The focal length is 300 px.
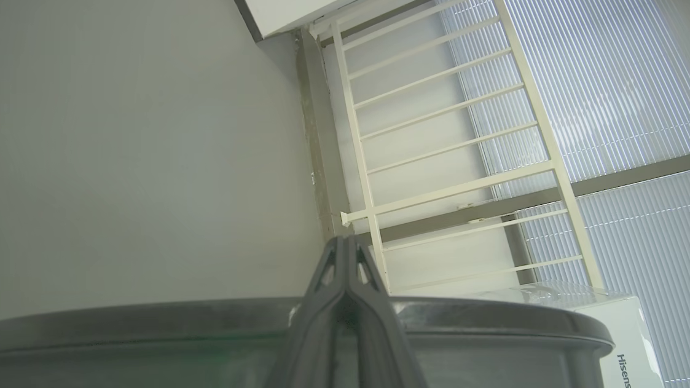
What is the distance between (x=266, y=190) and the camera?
1.00 m

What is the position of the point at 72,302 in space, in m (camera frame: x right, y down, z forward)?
(-0.427, 0.170, 0.460)

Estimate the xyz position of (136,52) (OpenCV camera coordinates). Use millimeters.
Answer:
(-492, -334, 691)

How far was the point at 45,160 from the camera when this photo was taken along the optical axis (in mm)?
479

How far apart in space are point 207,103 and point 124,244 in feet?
1.52

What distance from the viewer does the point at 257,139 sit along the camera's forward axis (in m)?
1.03

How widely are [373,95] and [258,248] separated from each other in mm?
808

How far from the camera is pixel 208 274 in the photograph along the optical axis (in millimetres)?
710

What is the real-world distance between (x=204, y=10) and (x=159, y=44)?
0.30 metres

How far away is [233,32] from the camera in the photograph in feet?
3.53

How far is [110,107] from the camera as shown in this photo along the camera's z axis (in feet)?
1.98

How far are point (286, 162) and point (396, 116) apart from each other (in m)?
0.49

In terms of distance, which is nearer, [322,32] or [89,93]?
[89,93]

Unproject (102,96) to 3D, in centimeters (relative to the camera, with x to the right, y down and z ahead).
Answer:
(-49.2, -19.7, 59.7)

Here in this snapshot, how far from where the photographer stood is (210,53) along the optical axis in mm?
933

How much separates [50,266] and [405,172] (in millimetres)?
1050

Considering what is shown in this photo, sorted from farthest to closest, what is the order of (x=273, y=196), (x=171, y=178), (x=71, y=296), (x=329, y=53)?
(x=329, y=53) > (x=273, y=196) > (x=171, y=178) > (x=71, y=296)

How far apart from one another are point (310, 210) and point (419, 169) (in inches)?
18.74

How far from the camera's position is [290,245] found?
40.64 inches

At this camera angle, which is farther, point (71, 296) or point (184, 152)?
point (184, 152)

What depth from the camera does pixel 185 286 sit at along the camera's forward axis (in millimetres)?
648

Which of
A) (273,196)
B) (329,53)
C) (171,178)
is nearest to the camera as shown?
(171,178)

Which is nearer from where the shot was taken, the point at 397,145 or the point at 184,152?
the point at 184,152
